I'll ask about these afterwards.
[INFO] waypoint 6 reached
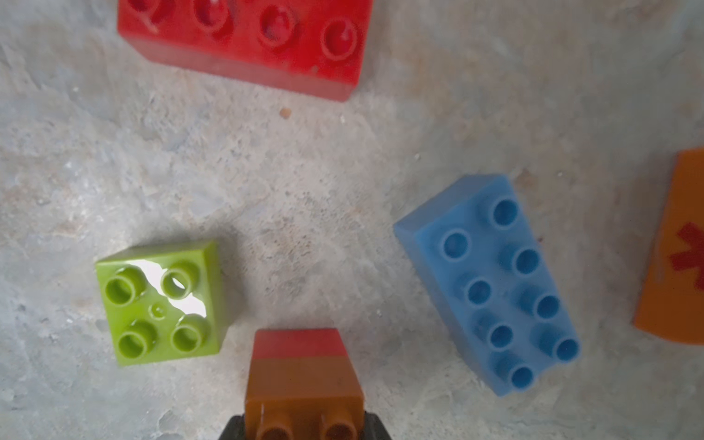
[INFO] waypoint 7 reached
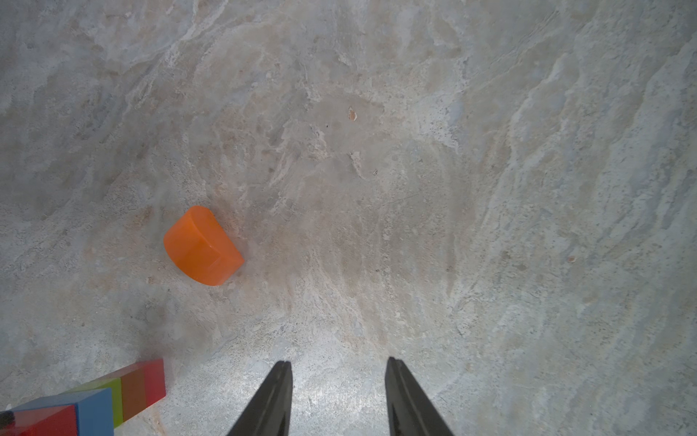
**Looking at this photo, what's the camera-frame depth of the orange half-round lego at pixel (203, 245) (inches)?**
7.6

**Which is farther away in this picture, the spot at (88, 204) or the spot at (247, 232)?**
spot at (88, 204)

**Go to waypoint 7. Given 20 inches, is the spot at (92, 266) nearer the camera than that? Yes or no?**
Yes

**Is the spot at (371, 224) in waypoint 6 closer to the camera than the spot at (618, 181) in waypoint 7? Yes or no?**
Yes

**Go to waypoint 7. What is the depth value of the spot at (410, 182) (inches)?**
8.1

